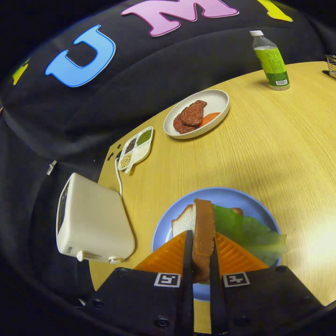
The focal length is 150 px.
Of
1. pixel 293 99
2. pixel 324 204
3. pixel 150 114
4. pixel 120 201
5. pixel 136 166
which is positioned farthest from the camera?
pixel 150 114

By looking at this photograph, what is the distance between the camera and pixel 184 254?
9.5 centimetres

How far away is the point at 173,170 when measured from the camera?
13.55 inches

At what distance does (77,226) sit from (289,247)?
1.050ft

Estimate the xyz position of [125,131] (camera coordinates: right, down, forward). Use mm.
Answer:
(-224, -208, 743)

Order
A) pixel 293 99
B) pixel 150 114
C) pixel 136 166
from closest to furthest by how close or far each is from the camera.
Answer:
pixel 293 99, pixel 136 166, pixel 150 114

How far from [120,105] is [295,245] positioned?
0.744 metres

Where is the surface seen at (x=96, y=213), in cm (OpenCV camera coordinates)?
(-14.6, 9.8, 26.5)

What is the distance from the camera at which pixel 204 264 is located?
0.086 metres

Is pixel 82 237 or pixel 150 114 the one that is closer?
pixel 82 237

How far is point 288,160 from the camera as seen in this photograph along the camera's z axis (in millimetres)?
185

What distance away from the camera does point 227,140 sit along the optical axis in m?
0.290

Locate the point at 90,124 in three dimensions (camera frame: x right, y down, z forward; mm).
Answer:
(-407, -251, 686)

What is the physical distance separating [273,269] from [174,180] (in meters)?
0.280

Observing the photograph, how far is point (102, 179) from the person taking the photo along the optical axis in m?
0.628

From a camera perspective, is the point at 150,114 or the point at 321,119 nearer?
the point at 321,119

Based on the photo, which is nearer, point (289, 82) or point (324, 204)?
point (324, 204)

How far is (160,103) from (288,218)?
2.045 ft

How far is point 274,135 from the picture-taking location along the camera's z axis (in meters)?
0.222

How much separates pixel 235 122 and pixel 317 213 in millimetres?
267

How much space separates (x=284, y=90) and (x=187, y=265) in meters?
0.441

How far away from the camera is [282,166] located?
18.8cm

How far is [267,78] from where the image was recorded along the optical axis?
263mm
